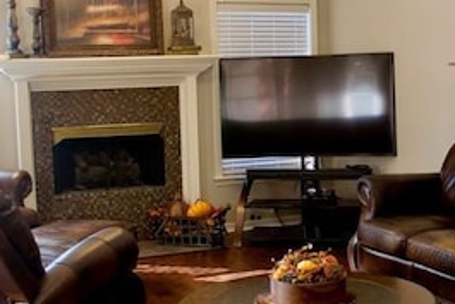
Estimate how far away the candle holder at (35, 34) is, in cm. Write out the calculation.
Endpoints: (35, 6), (39, 55)
True size ≈ 37.8 cm
Apparent size = √((39 − 35)² + (55 − 6)²) = 49 px
Focal length ≈ 840 px
Distance = focal length × true size / apparent size = 840 × 37.8 / 49 = 648.0 cm
